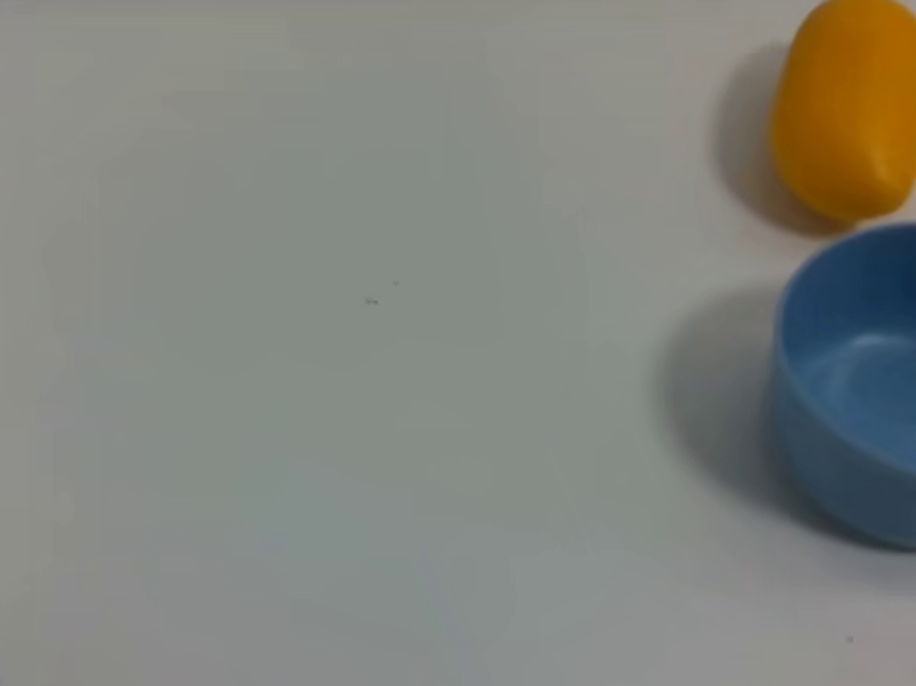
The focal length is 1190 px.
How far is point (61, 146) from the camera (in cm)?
55.8
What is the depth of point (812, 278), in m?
0.43
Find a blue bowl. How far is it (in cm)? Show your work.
Pixel: (915, 380)
Endpoints: (904, 223), (904, 547)
Apparent span = 547 − 223 = 324 px
Actual span ≈ 11.6 cm
Distance = focal length × actual span ÷ apparent span = 1190 × 11.6 ÷ 324 = 42.6 cm
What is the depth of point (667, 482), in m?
0.43
